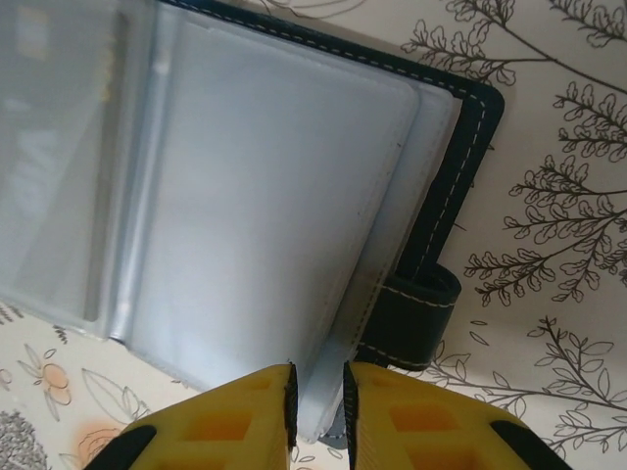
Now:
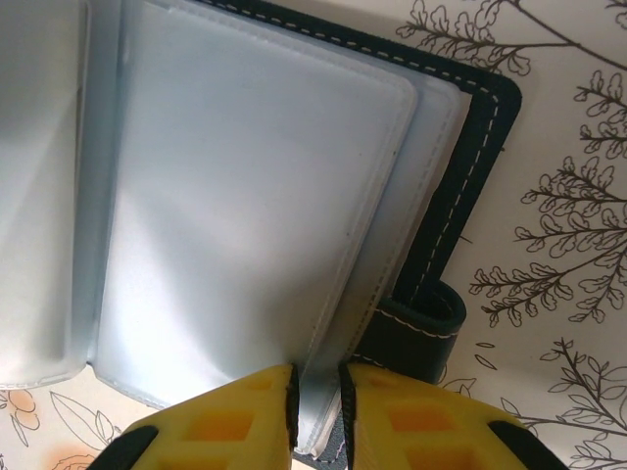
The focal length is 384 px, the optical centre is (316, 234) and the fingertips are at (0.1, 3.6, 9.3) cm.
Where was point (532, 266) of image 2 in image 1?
[519, 251]
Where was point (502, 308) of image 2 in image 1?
[493, 289]
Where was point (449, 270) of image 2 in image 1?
[446, 254]
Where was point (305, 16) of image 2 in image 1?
[322, 34]
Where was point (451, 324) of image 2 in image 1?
[449, 295]
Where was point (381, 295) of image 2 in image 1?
[387, 274]
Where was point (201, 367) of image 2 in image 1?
[225, 340]
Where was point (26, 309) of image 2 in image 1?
[63, 286]
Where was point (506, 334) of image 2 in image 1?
[496, 313]
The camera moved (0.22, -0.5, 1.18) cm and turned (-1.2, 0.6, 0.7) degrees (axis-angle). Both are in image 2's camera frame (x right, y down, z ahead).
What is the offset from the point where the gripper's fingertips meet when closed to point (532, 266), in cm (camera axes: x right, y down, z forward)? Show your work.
Match in image 1: (519, 251)
Lens distortion: small
With the camera's turn undone = (519, 251) rotated by (1.2, -0.6, -0.7) degrees = (514, 240)
Disparity in y = 240 - 266 = -26 px
Pixels from centre = 240 - 234 = 6 px
Depth = (focal length × move down - pixels from centre × move ahead) / disparity = (384 × (-0.5) - 6 × 1.18) / (-26) = (-192 - 7.08) / (-26) = -199.08 / (-26) = 7.7 cm
Right of the camera = (x - centre x) × depth / focal length = (532 - 316) × 7.7 / 384 = 4.3 cm
Down from the camera = (y - centre y) × depth / focal length = (266 - 234) × 7.7 / 384 = 0.6 cm
Offset = (right, down, depth) - fingertips = (4.3, 0.6, 7.7) - (0.1, 3.6, 9.3) = (4.2, -3.0, -1.6) cm
Would closing now pinch that exact spot? no
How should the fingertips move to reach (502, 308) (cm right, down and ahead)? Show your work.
Match in image 1: (493, 289)
Lens distortion: small
With the camera's turn undone = (493, 289) rotated by (1.2, -0.6, -0.7) degrees = (488, 278)
Disparity in y = 278 - 308 = -30 px
Pixels from centre = 278 - 234 = 44 px
Depth = (focal length × move down - pixels from centre × move ahead) / disparity = (384 × (-0.5) - 44 × 1.18) / (-30) = (-192 - 51.92) / (-30) = -243.92 / (-30) = 8.1 cm
Right of the camera = (x - centre x) × depth / focal length = (502 - 316) × 8.1 / 384 = 3.9 cm
Down from the camera = (y - centre y) × depth / focal length = (308 - 234) × 8.1 / 384 = 1.6 cm
Offset = (right, down, depth) - fingertips = (3.9, 1.6, 8.1) - (0.1, 3.6, 9.3) = (3.8, -2.0, -1.2) cm
Would closing now pinch that exact spot? no
